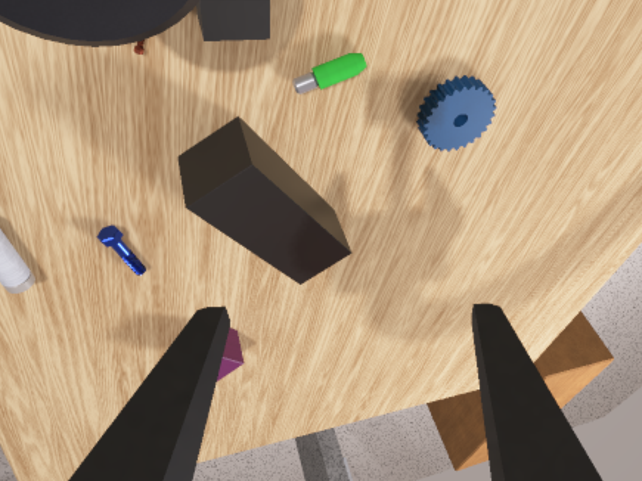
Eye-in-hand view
### Is the gear less than 18 cm from the gripper's fingertips?
nope

### The plug on the left side of the tool?
yep

### How far must the arm move sideways so the gripper is aligned with the bolt at (120, 248) in cm? A rough figure will do. Digits only. Positive means right.
-17

### Which way is the block at (261, 202), left or right of the gripper jaws?
left

